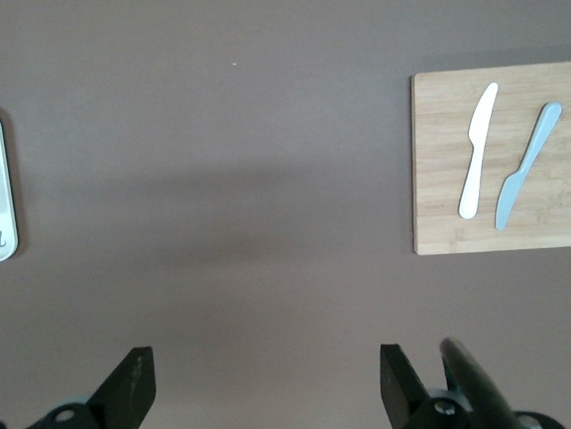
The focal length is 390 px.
Which is the more faraway one, the point at (187, 359) or the point at (462, 140)?
point at (187, 359)

Which is the more faraway one, the point at (59, 394) or the point at (265, 5)?
point at (59, 394)

Could you check if the point at (531, 317) is closer to the camera than 240 millimetres?
no

does the point at (107, 196) exceed 300 millimetres in distance from the camera
yes

Less than 770 millimetres between the lens and the point at (110, 59)?
yes

